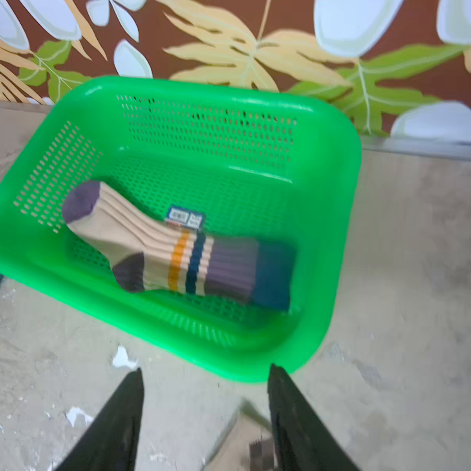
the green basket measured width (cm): 26.6
